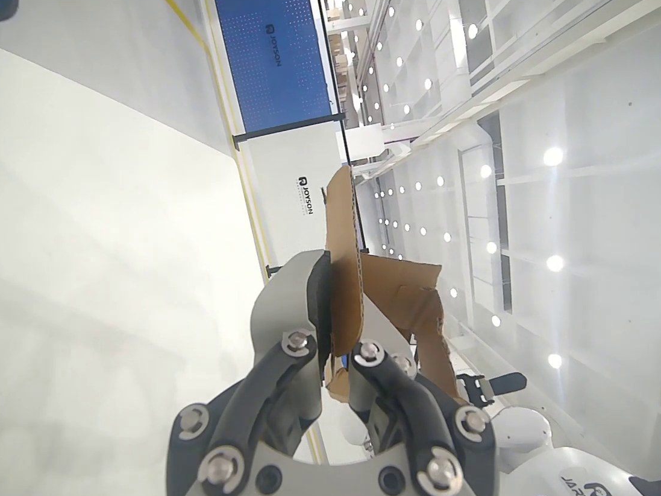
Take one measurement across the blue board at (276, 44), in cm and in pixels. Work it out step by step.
Physical span ≈ 93.1 cm
Endpoints: (228, 55), (317, 36)
Span in the image = √((317 − 228)² + (55 − 36)²) = 91 px
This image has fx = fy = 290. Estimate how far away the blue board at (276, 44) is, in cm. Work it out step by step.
Distance from the camera = focal length × physical span ÷ span in the image = 290 × 93.1 ÷ 91 = 296.7 cm
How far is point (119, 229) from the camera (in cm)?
26.2
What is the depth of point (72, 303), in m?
0.199
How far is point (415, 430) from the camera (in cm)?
6.6
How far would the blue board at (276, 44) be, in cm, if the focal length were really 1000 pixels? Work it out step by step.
Distance from the camera = focal length × physical span ÷ span in the image = 1000 × 93.1 ÷ 91 = 1023.1 cm
